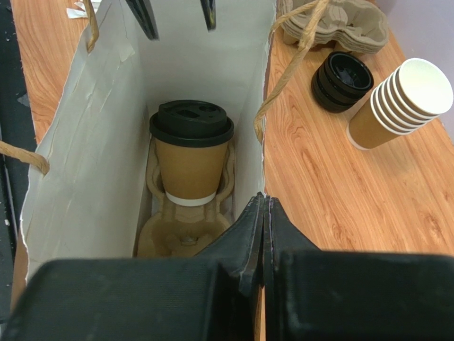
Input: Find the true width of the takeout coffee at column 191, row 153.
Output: Best guess: 7 cm.
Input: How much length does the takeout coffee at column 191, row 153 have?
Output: 11 cm or so.
